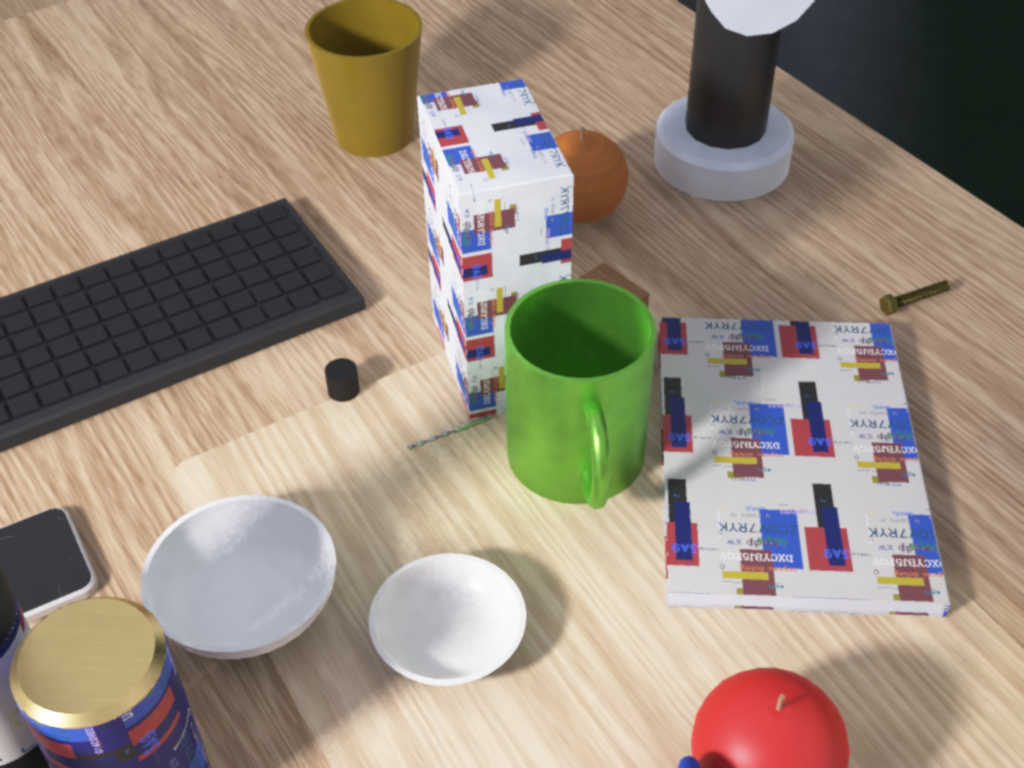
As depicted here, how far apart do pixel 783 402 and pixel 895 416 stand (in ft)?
0.22

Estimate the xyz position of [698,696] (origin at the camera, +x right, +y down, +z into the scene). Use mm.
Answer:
(97, 162, 688)

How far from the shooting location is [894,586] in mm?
718

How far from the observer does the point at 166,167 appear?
1.02m

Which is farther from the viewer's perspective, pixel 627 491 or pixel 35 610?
pixel 627 491

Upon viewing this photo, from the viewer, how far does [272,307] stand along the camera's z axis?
34.62 inches

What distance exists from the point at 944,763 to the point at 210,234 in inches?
23.29

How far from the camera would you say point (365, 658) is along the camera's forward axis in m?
0.71

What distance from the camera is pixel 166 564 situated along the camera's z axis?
728 millimetres

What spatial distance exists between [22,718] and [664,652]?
0.32 m

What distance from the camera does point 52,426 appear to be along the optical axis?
2.690ft

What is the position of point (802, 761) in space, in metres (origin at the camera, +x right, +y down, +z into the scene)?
(0.130, 0.169, 0.594)

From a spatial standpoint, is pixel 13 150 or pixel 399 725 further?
pixel 13 150

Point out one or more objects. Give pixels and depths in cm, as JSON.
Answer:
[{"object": "bowl", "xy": [447, 619], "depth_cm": 71.8}]

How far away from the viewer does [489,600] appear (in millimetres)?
723

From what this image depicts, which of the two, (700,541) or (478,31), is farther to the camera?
(478,31)

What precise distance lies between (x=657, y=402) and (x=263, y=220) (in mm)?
320

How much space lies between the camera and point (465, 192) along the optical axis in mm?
705
